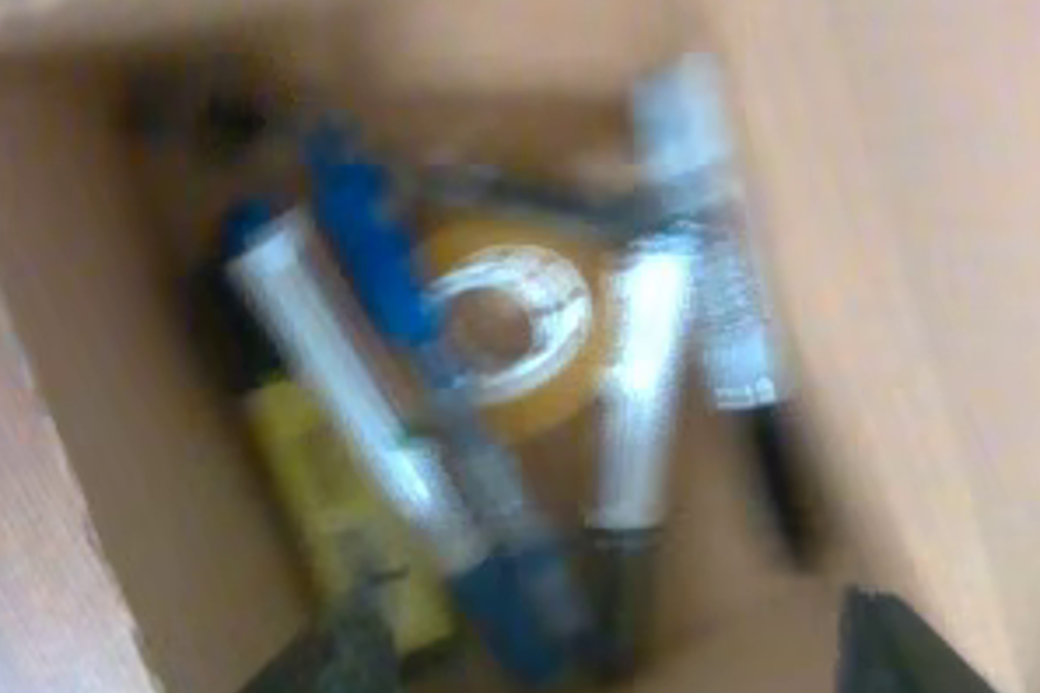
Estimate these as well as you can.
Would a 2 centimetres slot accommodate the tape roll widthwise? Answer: no
